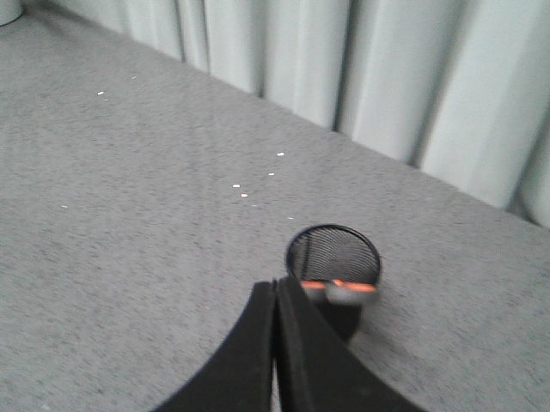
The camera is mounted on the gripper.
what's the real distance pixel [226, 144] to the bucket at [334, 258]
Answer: 308 mm
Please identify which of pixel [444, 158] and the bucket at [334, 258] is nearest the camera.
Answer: The bucket at [334, 258]
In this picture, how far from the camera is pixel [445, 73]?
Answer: 552 mm
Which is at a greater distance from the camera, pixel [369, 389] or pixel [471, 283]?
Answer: Pixel [471, 283]
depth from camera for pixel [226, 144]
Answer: 646 mm
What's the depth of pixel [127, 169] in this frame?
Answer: 598 mm
